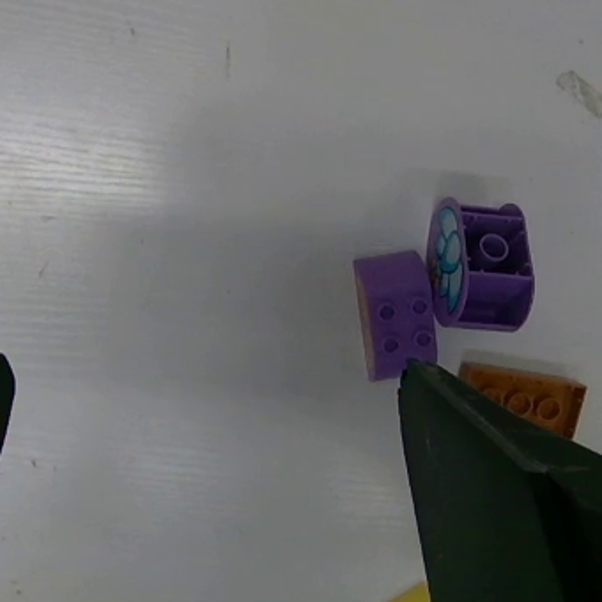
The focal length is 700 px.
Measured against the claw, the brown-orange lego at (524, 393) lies right.
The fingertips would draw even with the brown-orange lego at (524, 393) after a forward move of four inches.
